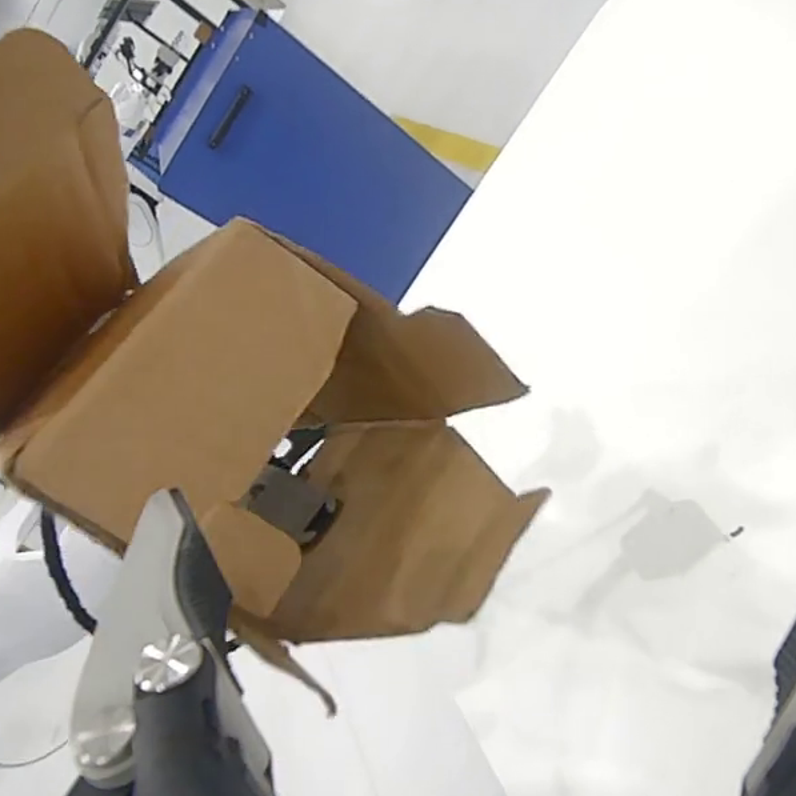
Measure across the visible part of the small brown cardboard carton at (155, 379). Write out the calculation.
Real size ≈ 8.0 cm
Endpoints: (64, 514), (258, 228)
Size in pixels = √((258 - 64)² + (514 - 228)²) = 346 px
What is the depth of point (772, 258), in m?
0.404
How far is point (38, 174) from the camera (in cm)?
13.5
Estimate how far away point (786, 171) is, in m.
0.423
